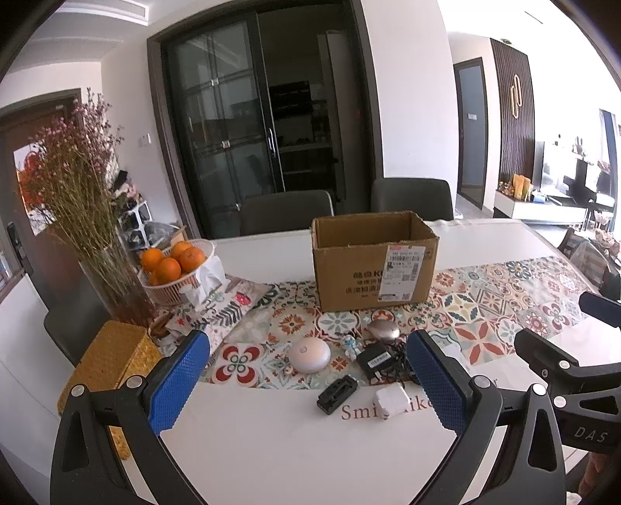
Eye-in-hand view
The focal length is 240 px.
| viewer distance to the black clip at (337, 394) | 31.0 centimetres |
| range to the tissue pouch at (222, 303) | 47.2 centimetres |
| viewer distance to the white cube charger at (390, 400) | 28.7 centimetres |
| farther from camera (the small figurine at (351, 345) vs the spot at (226, 314)) | The spot at (226, 314) |
| 3D distance between the small figurine at (351, 345) and the black clip at (337, 394) | 10.1 centimetres |
| estimated depth of the white round puck at (309, 355) | 37.5 centimetres |
